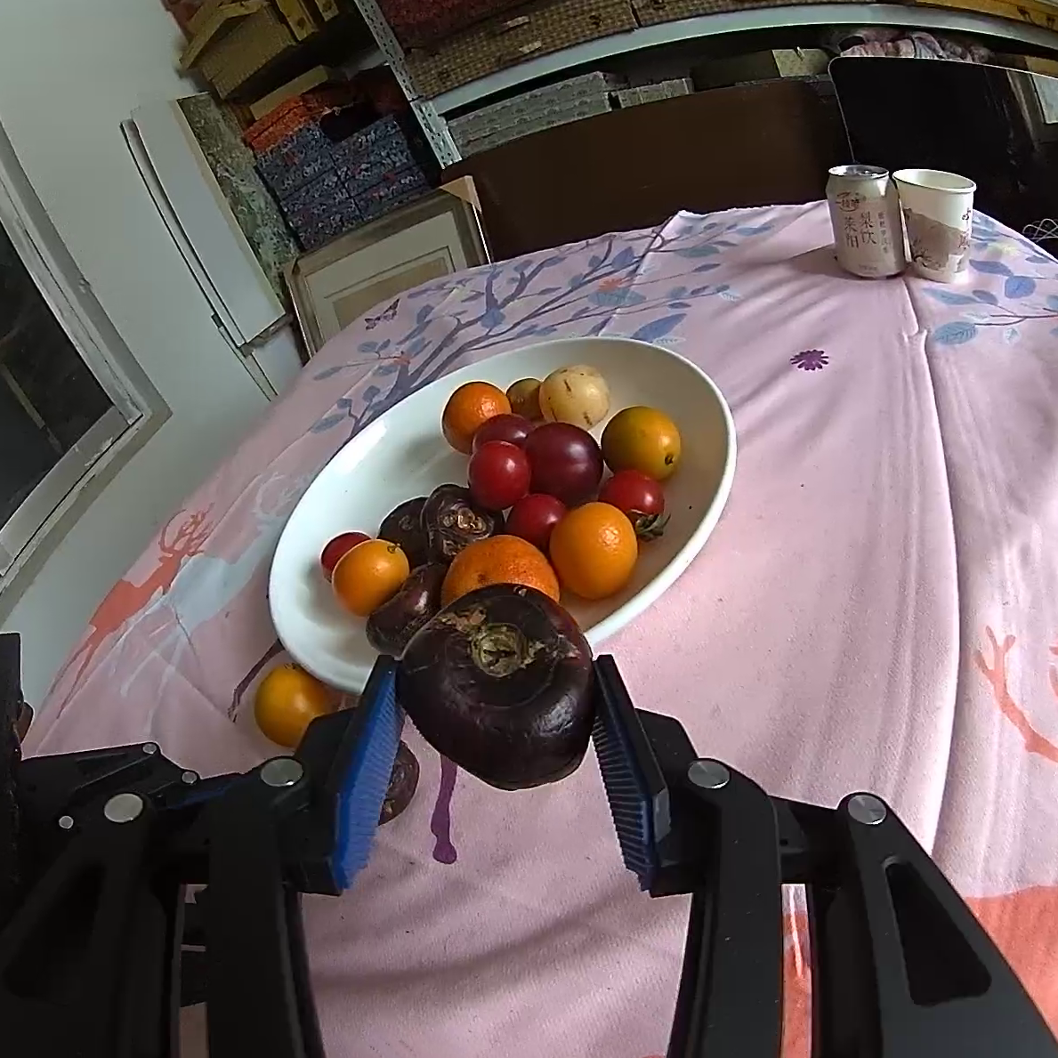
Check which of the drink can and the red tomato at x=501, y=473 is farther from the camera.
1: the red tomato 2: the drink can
2
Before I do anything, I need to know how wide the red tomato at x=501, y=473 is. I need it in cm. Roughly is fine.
3 centimetres.
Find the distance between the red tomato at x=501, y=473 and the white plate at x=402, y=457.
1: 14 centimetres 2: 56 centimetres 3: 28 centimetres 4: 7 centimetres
1
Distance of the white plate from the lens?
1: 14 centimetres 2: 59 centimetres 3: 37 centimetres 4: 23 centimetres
3
